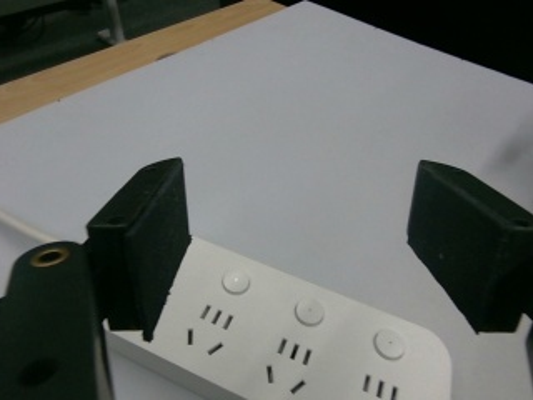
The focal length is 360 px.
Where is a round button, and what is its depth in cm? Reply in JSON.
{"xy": [388, 344], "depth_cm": 17.7}
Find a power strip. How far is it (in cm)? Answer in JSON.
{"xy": [262, 337], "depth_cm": 17.7}
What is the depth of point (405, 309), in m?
0.225
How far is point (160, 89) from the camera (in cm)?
37.3
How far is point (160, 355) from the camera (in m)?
0.168
